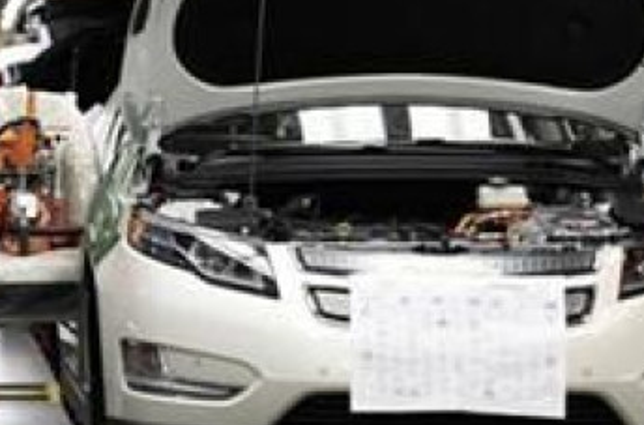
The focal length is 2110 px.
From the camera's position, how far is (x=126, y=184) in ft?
19.5

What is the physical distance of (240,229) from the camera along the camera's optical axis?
18.3 feet

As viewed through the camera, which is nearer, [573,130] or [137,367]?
[137,367]

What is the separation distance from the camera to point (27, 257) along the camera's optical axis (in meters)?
7.22

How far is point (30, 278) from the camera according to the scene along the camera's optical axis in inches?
273

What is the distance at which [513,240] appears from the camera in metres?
5.63

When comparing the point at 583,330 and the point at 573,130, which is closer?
the point at 583,330

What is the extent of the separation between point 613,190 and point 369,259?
1033 mm

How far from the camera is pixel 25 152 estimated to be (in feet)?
29.5

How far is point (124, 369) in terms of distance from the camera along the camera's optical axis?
550 centimetres

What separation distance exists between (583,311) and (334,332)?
2.14 feet

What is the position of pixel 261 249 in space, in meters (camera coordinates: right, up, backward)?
(-0.16, -0.10, -5.45)

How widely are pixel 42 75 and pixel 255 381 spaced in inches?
151

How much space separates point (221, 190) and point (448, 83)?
2.75 feet

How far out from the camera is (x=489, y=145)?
6.33m

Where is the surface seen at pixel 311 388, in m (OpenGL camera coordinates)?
(-0.03, -0.44, -5.28)

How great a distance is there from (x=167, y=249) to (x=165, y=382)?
1.17 ft

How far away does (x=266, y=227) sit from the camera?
560 centimetres

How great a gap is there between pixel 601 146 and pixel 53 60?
2.99 m

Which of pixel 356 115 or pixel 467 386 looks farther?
pixel 356 115

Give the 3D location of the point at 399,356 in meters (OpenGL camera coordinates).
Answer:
(0.19, -0.36, -5.28)
